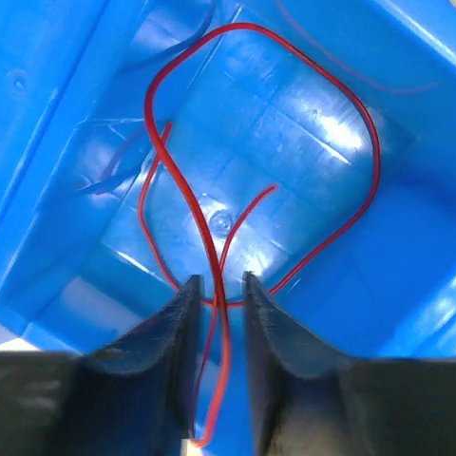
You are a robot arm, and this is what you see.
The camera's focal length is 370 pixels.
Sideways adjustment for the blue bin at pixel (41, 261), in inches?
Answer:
Close to 3 in to the left.
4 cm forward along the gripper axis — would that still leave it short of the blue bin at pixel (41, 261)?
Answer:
No.
